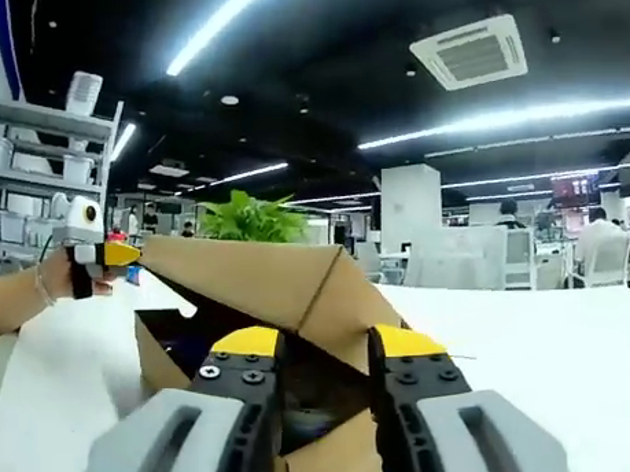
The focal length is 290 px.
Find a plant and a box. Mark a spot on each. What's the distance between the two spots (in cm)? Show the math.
Plant: at (243, 218), depth ~ 85.5 cm
Box: at (310, 292), depth ~ 10.4 cm
Offset across the image ~ 22.2 cm
Depth offset = 85.5 - 10.4 = 75.1 cm
Distance = sqrt(offset across the image**2 + depth offset**2) = sqrt(22.2**2 + 75.1**2) = 78.3 cm
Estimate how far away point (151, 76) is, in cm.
269.6
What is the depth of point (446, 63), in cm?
226.7
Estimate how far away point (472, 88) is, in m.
2.67
